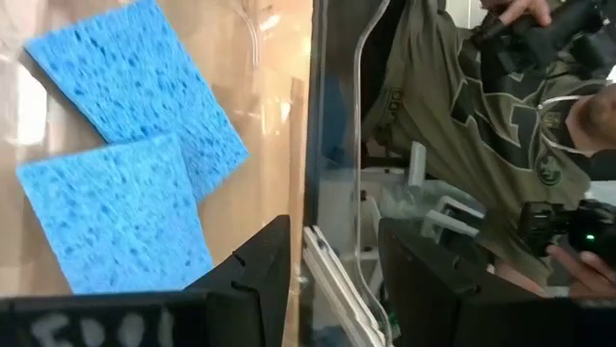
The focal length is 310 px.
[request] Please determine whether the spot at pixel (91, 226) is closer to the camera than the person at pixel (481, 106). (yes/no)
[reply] Yes
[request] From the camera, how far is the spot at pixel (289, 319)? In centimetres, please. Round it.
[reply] 25 cm
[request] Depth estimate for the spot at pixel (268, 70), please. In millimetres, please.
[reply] 255 mm
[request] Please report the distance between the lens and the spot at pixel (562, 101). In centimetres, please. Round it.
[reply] 57 cm
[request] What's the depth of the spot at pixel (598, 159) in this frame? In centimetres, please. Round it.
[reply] 53 cm
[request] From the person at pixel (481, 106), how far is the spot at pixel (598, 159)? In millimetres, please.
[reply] 209 mm
